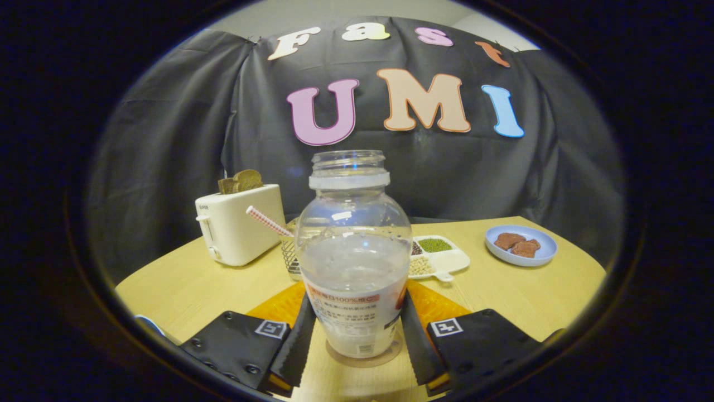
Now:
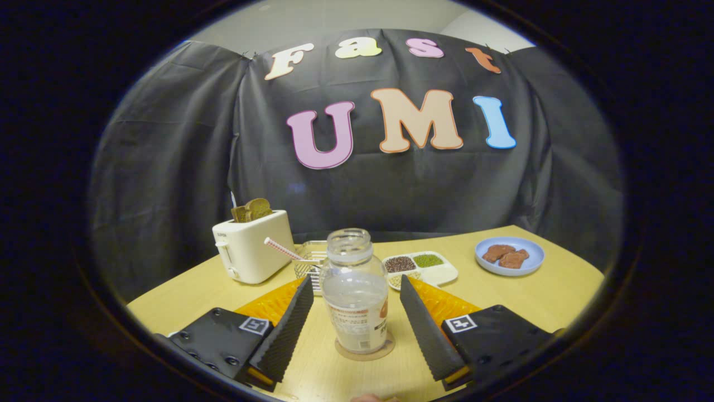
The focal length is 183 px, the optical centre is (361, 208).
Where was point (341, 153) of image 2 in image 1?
[342, 130]
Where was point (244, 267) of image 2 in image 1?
[226, 246]
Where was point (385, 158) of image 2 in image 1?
[388, 137]
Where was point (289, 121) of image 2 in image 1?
[289, 98]
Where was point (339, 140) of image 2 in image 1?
[341, 116]
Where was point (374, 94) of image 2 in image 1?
[380, 72]
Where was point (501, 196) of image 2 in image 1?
[507, 185]
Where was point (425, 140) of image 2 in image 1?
[431, 121]
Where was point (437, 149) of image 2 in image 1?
[444, 131]
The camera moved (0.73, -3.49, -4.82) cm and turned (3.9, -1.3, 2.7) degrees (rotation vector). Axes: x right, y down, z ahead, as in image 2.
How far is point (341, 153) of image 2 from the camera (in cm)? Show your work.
In image 1: (342, 130)
Lens distortion: too large to triangulate
Depth by eye: about 65.8 cm
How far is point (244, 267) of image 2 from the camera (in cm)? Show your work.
In image 1: (226, 246)
Lens distortion: too large to triangulate
Depth by eye: about 32.4 cm
